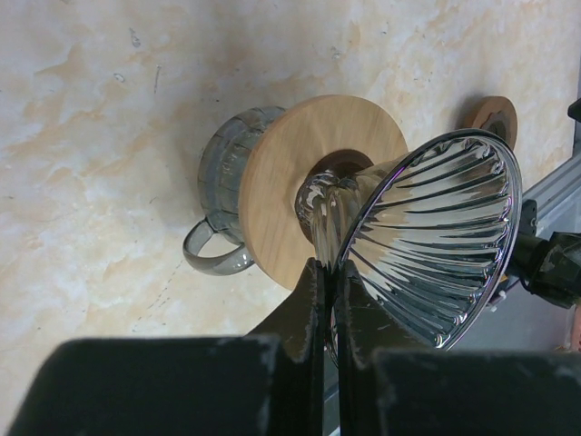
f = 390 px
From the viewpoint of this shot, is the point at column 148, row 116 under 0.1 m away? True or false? False
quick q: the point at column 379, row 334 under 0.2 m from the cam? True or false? True
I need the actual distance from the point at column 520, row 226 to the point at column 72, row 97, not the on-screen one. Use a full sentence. The real-world distance between the point at column 520, row 226 and the point at column 72, row 97 is approximately 0.574 m.
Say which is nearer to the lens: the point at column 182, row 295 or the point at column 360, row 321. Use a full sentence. Of the point at column 360, row 321 and the point at column 182, row 295, the one nearer the lens is the point at column 360, row 321.
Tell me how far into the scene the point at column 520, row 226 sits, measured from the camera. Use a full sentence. In this image, the depth of the point at column 520, row 226 is roughly 0.555 m.
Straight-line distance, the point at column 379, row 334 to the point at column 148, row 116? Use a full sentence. Going straight from the point at column 379, row 334 to the point at column 148, row 116 covers 0.235 m.
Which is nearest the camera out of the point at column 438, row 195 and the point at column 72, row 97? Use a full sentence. The nearer to the camera, of the point at column 438, row 195 and the point at column 72, row 97, is the point at column 438, row 195.
